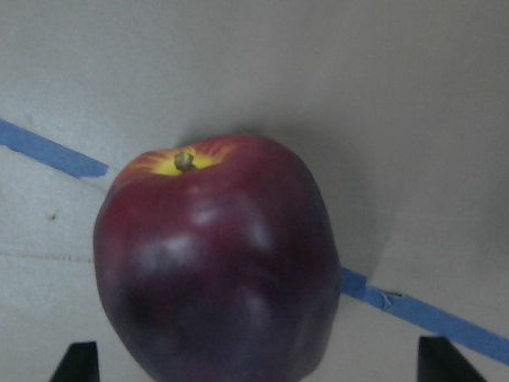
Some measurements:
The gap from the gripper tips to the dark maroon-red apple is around four centimetres.
